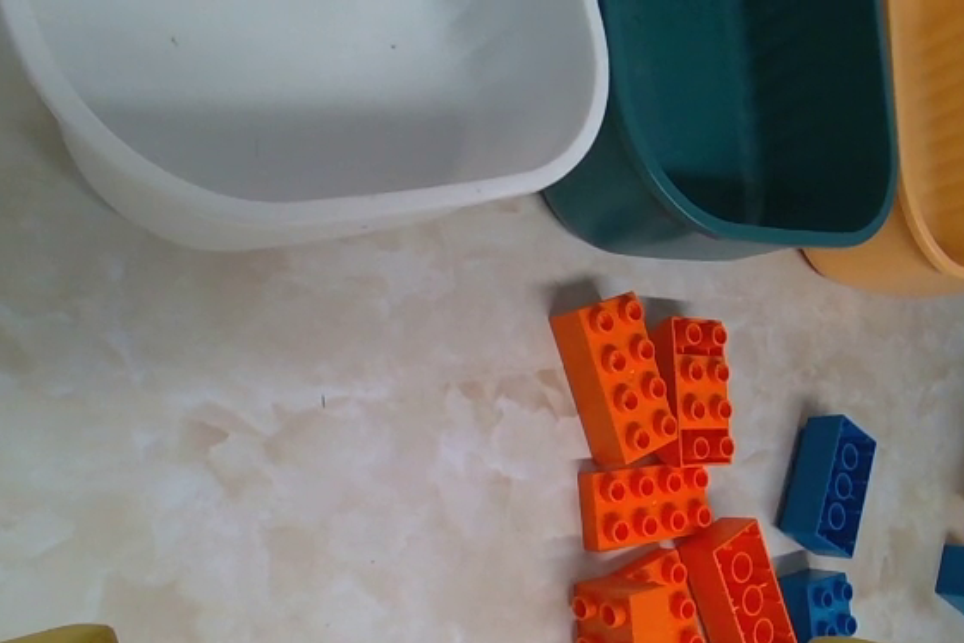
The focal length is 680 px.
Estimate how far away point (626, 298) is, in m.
0.271
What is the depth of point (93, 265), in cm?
19.5
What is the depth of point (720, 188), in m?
0.327
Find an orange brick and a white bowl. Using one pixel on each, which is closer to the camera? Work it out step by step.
Orange brick: at (607, 351), depth: about 26.2 cm
White bowl: at (236, 124), depth: about 21.6 cm
Compare the depths: 21.6 < 26.2
Closer to the camera: white bowl
